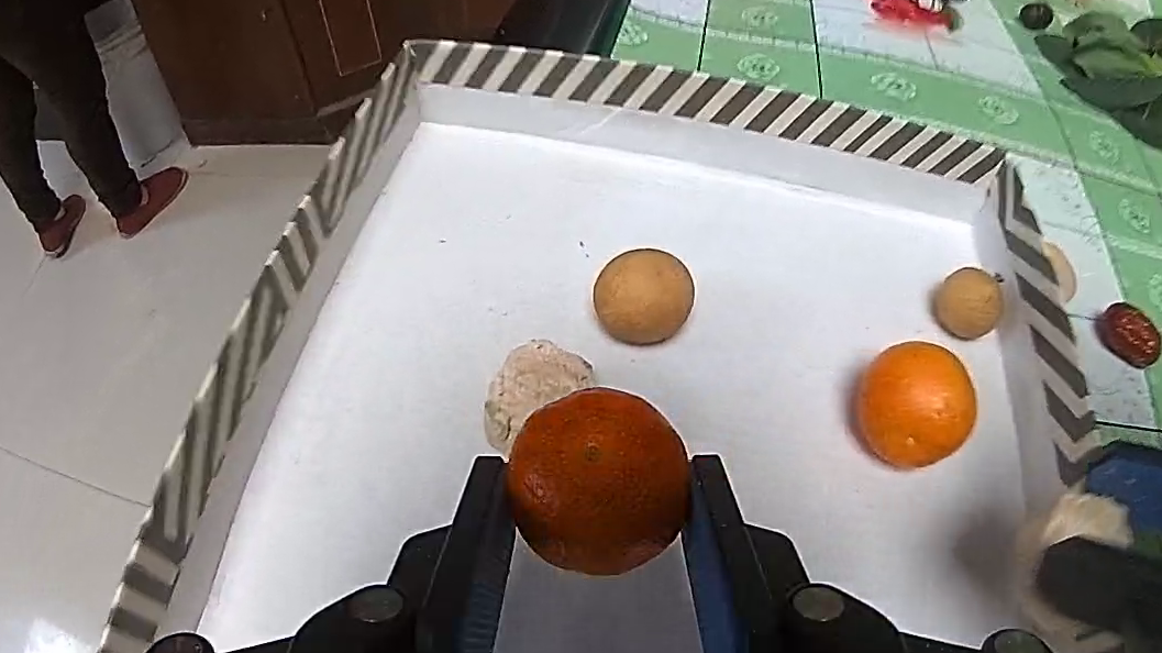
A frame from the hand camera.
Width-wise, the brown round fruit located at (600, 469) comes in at 0.030 m.
